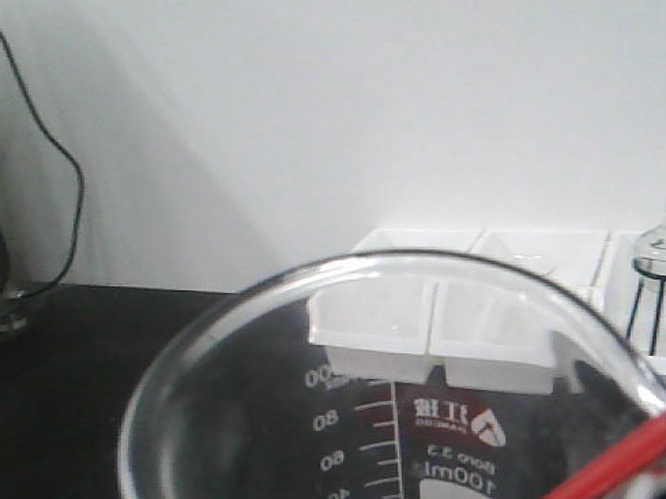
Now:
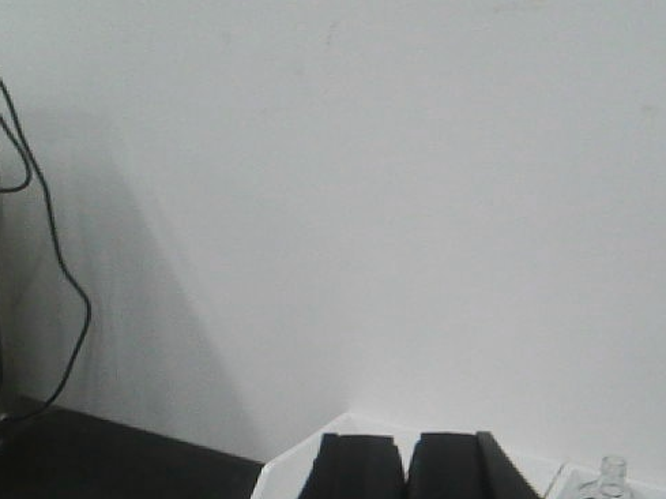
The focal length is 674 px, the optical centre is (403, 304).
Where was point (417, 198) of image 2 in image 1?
out of view
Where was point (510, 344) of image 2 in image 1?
[541, 118]
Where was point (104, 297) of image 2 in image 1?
[91, 156]
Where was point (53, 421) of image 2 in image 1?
[67, 297]
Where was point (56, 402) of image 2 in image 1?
[66, 278]
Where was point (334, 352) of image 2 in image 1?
[353, 166]
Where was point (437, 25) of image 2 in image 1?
out of view
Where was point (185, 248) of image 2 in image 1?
[170, 83]
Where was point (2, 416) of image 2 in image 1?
[19, 293]
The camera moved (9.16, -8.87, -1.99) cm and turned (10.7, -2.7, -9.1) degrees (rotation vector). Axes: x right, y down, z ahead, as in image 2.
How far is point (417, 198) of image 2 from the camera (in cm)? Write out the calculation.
Match in image 1: out of view, so can't triangulate
Depth ~ 86.2 cm
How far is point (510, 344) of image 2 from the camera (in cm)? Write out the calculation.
Match in image 1: (541, 118)
Lens distortion: small
With the camera's turn undone = (541, 118) rotated by (-10.7, 2.7, 9.1) degrees = (587, 272)
Parallax in x = 587 - 510 = 77 px
Pixels from centre = 587 - 403 = 184 px
Depth = (focal length * move right - pixels from centre * move ahead) / parallax = (674 * 9.16 - 184 * (-1.99)) / 77 = (6173.84 - (-366.16)) / 77 = 6540 / 77 = 84.9 cm
